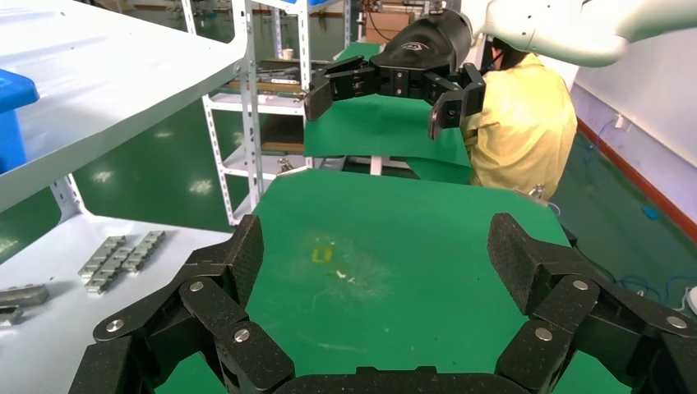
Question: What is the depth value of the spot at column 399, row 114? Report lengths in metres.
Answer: 1.35

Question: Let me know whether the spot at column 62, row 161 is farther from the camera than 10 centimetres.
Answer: yes

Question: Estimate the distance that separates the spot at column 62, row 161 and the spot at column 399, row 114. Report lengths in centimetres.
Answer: 118

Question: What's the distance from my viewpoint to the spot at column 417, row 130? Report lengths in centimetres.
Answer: 137

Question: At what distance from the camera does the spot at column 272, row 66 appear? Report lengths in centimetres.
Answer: 182

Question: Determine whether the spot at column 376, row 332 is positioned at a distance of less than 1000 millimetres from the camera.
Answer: yes

